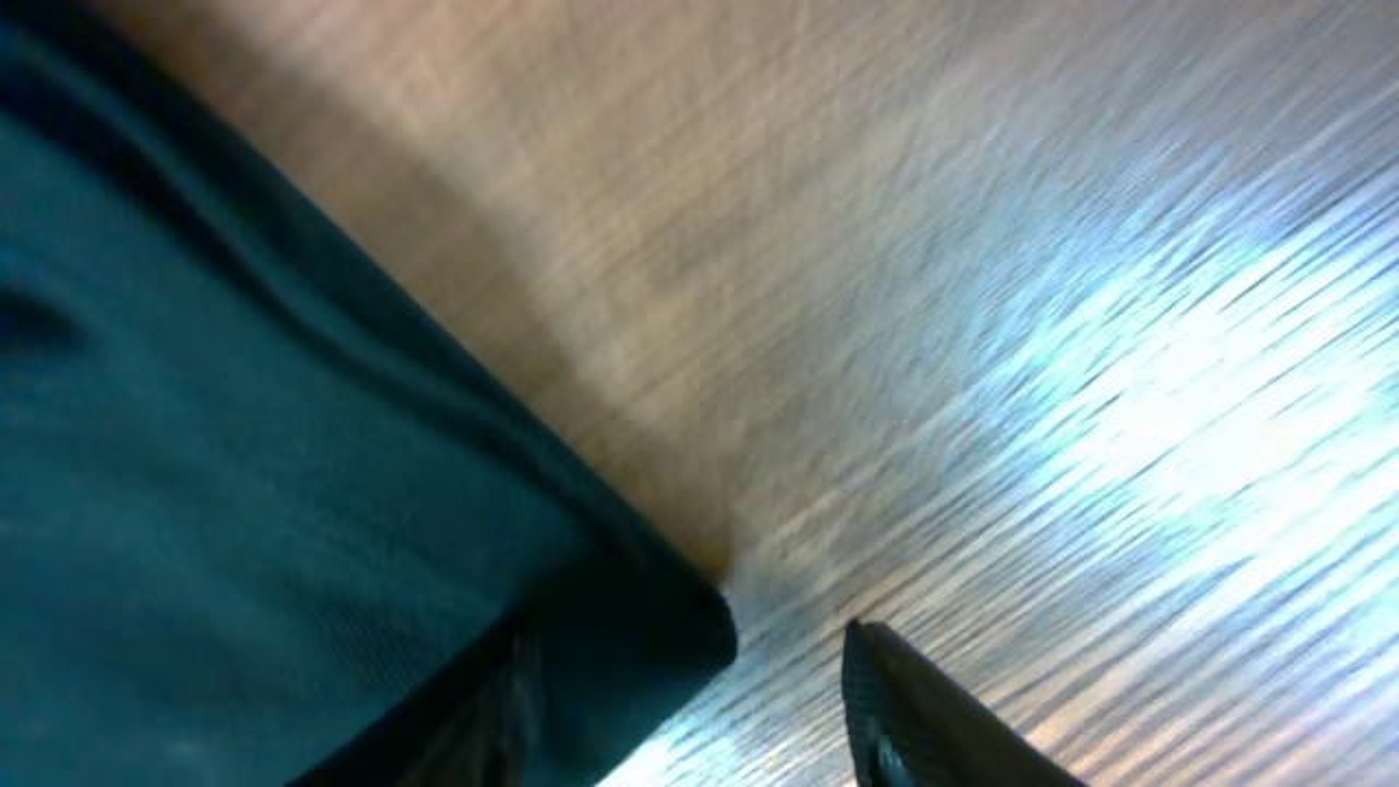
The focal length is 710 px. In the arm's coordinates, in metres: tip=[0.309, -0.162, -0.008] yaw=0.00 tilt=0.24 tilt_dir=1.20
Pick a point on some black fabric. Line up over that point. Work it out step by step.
Black fabric: at (298, 512)
Spot straight below the gripper: (688, 631)
Gap right in the picture ≈ -0.052 m
Gap up in the picture ≈ 0.019 m
Picture right, in the arm's axes = (cos(yaw), sin(yaw)) = (cos(0.00), sin(0.00)) = (1.000, 0.000)
Picture up, in the arm's axes = (-sin(yaw), cos(yaw)) = (0.000, 1.000)
Move = gap right × picture right + gap up × picture up = -0.052 × (1.000, 0.000) + 0.019 × (0.000, 1.000) = (-0.052, 0.019) m
Target = tip + move = (0.309, -0.162) + (-0.052, 0.019) = (0.257, -0.143) m
Length of the move = √((-0.052)² + 0.019²) = 0.055 m
Lined up to begin with (within 0.02 m)? 0.055 ≥ 0.02, so no
